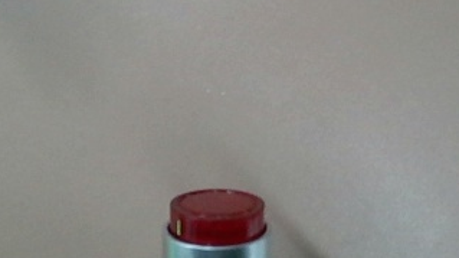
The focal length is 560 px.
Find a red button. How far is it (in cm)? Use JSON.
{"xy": [215, 215], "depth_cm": 13.2}
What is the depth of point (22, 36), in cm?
33.8
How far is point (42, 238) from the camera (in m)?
0.362
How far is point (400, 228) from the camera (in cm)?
38.3
